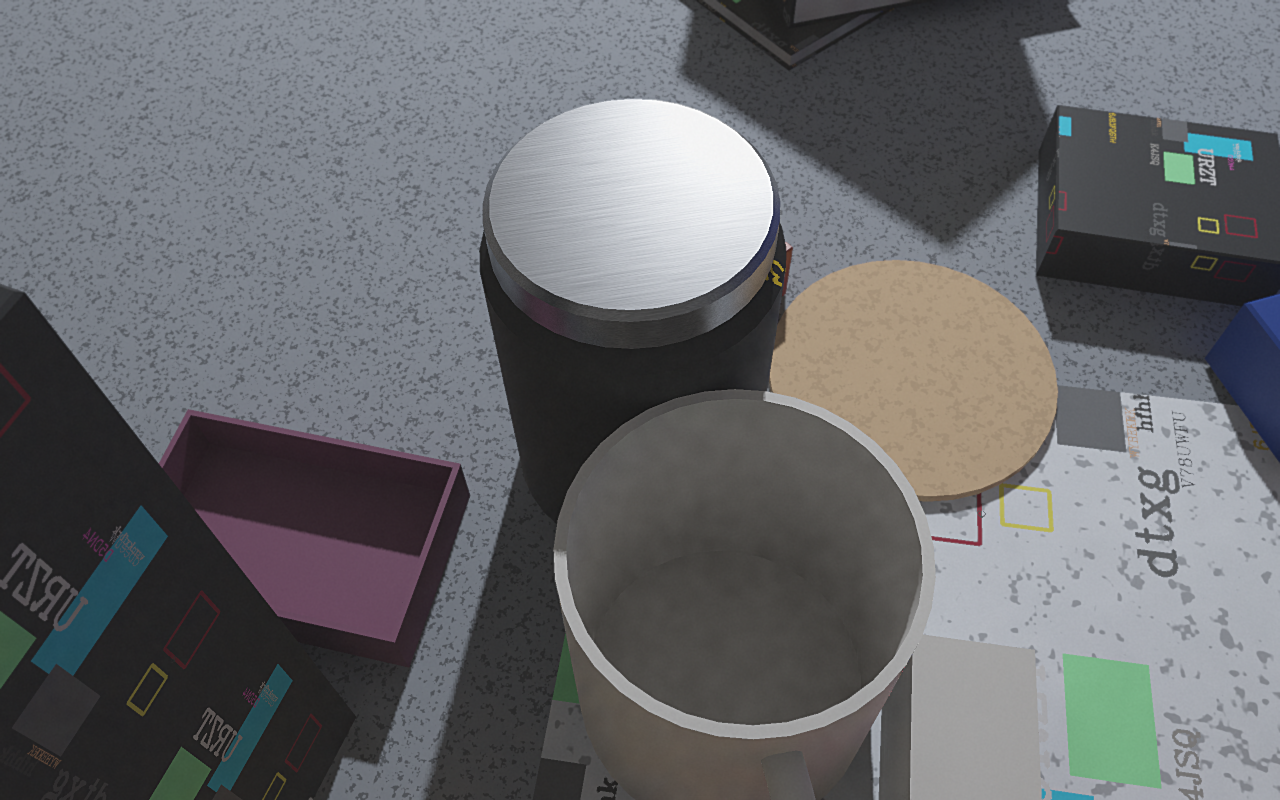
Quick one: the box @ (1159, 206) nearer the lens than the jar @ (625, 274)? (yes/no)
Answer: No
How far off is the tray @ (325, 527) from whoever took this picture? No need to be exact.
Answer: 37cm
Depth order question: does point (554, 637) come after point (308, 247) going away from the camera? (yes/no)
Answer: No
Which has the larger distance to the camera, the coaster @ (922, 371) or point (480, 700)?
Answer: The coaster @ (922, 371)
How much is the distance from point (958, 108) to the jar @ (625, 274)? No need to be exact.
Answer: 28cm
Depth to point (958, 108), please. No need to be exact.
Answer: 48cm
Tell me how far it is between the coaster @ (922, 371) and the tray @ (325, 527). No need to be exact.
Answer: 22cm
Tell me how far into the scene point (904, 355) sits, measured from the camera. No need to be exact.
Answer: 40cm
